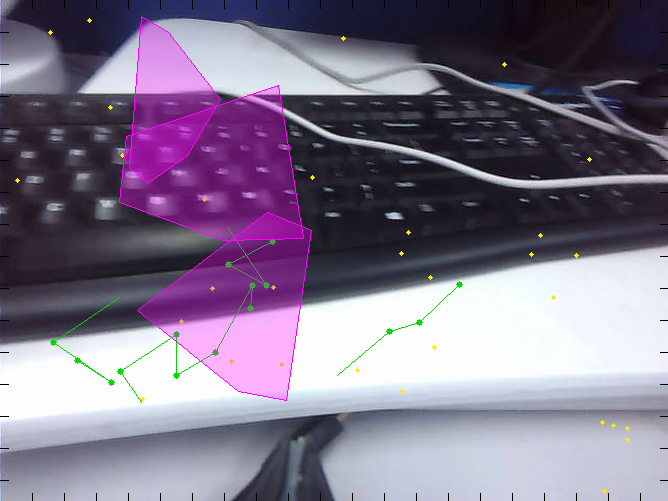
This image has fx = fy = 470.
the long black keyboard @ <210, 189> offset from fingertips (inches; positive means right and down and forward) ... [-2.0, -0.1, 5.1]
